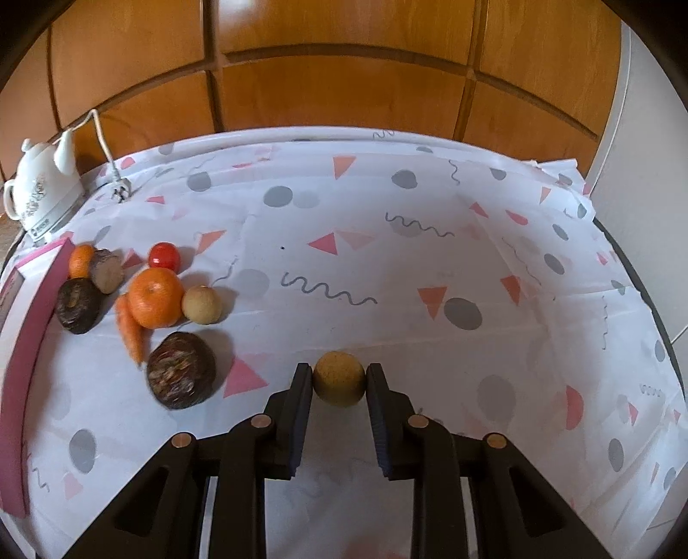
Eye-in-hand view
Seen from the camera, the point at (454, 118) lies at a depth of 31.8 centimeters.
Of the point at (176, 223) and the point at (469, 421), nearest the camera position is the point at (469, 421).
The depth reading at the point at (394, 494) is 10.2 centimeters.
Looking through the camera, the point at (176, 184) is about 23.9 centimeters away.
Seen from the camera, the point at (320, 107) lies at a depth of 31.2 centimeters.
